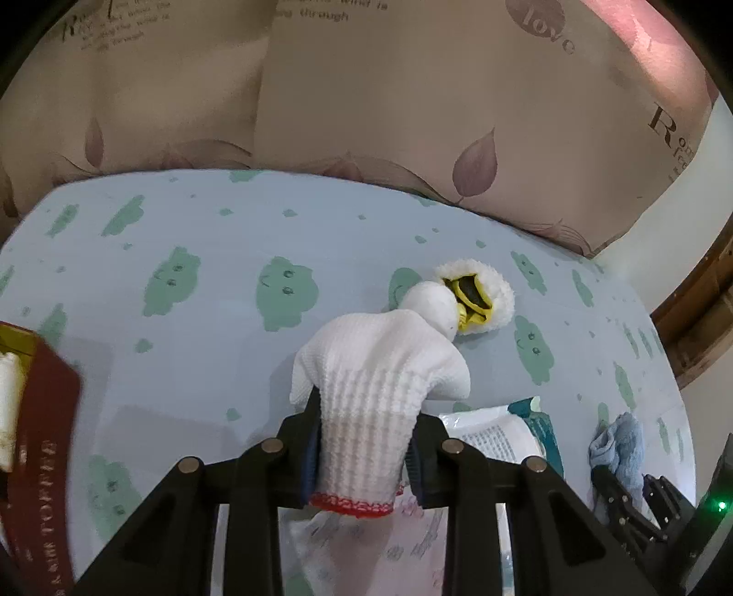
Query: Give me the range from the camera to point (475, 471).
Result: About 0.063 m
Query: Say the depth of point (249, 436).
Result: About 0.130 m
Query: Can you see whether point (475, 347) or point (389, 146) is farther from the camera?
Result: Point (389, 146)
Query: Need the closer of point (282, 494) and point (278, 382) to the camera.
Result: Point (282, 494)
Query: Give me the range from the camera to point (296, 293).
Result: About 0.193 m
